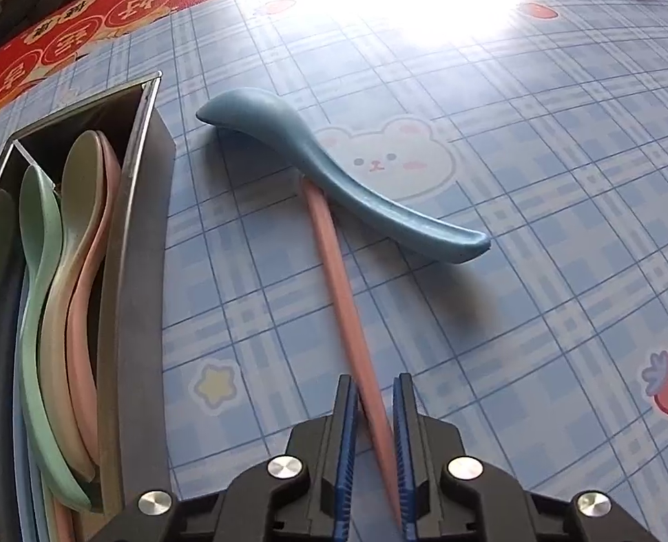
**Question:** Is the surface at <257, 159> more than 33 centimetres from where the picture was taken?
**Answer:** No.

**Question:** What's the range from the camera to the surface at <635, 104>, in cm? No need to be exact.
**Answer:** 18 centimetres.

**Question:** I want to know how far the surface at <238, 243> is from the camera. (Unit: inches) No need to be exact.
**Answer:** 6 inches.

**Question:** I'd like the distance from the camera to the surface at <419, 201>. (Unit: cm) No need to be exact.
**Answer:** 16 centimetres.

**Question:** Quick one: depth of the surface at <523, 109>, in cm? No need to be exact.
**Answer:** 18 centimetres.

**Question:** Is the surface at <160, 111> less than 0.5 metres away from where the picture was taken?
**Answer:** Yes.

